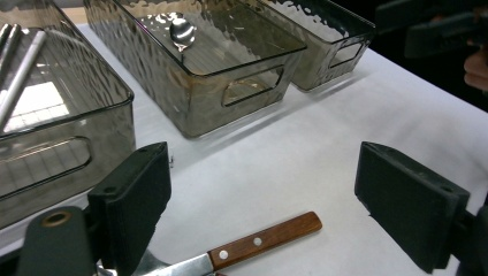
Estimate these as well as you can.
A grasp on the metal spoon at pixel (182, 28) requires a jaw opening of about 1.4 in.
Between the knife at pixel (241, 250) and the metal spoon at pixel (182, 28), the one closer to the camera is the knife.
